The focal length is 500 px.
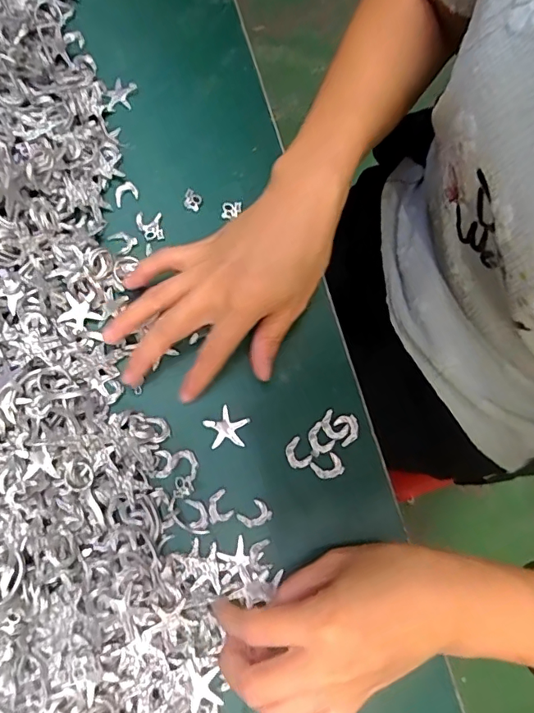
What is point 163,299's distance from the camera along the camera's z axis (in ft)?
1.002

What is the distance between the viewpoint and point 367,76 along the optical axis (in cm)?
33.1

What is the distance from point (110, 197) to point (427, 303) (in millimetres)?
262

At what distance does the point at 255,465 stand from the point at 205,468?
32 mm

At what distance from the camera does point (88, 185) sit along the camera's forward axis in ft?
1.174

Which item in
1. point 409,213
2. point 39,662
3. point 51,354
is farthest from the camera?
point 409,213

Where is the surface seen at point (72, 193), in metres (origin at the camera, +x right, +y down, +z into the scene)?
(-0.137, -0.115, 0.349)

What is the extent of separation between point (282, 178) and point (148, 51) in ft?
0.673

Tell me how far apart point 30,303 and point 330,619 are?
0.261 meters

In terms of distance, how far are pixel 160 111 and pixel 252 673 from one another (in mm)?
384

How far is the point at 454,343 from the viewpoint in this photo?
403 millimetres

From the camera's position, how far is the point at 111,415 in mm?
323

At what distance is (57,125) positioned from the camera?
1.172 ft

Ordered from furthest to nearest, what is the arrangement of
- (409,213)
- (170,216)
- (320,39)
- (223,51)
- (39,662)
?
(320,39)
(409,213)
(223,51)
(170,216)
(39,662)

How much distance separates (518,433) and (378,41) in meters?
0.318

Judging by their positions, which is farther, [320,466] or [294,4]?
[294,4]

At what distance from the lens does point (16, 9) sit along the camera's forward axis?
384mm

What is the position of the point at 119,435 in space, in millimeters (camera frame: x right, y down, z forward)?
(-92, 49, 306)

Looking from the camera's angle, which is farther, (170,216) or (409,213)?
(409,213)

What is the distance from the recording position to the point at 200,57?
40.4 cm

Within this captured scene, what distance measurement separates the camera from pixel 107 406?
32.5 cm

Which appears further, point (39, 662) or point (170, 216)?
point (170, 216)

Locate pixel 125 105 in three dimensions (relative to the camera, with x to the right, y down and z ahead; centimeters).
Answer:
(-11.1, -19.5, 38.8)
